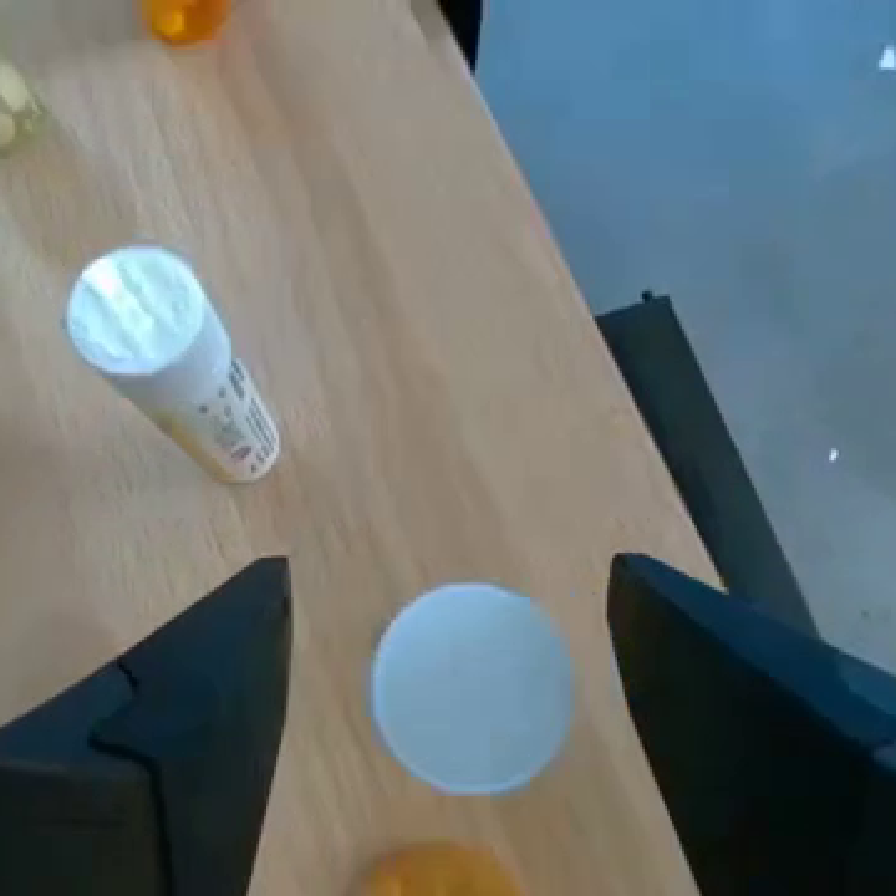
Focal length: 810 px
(1) is the white cap at (474, 673) over 3.9 centimetres wide
(A) No (B) Yes
Solution: A
(2) Between the white cap at (474, 673) and the small white bottle at (148, 327), what's the distance?
(A) 6.2 centimetres (B) 8.9 centimetres
Solution: A
(3) Depth to the small white bottle, please.
(A) 10.6 centimetres (B) 5.1 centimetres (C) 2.5 centimetres (D) 21.8 centimetres
Solution: A
